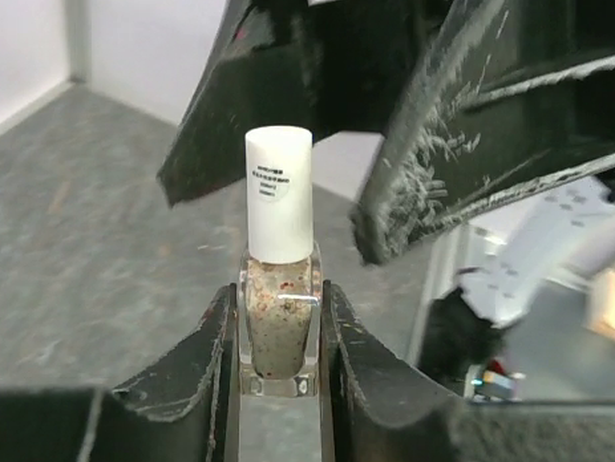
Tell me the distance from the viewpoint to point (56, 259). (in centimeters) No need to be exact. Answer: 67
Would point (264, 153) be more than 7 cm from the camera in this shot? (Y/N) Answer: Y
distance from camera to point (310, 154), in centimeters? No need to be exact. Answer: 12
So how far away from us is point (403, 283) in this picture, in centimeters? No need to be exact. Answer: 80
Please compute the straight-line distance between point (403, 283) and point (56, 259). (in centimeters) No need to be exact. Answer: 50
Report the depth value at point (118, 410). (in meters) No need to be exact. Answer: 0.04
